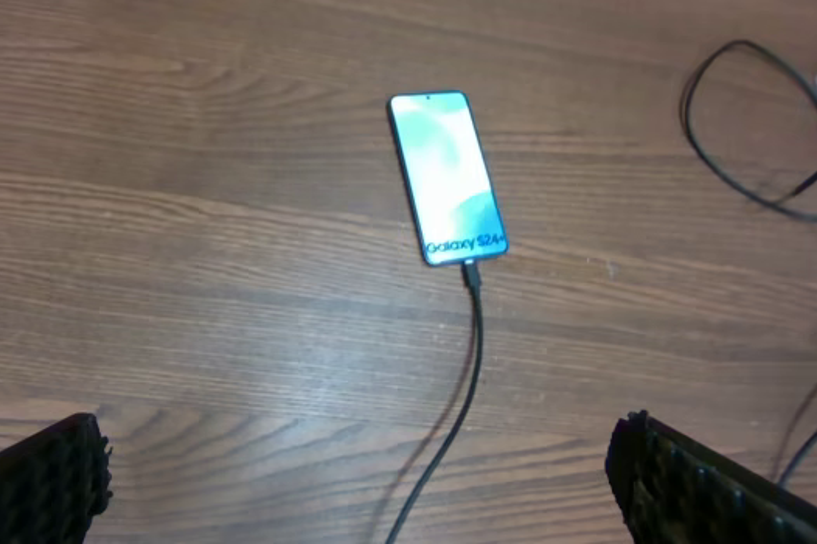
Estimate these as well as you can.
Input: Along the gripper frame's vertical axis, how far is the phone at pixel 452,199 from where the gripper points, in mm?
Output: It's 66 millimeters down in the gripper's frame.
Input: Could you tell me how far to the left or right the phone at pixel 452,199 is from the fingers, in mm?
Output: Approximately 87 millimeters to the right.
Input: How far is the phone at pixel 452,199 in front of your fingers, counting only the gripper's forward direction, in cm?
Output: 33.7 centimeters more.
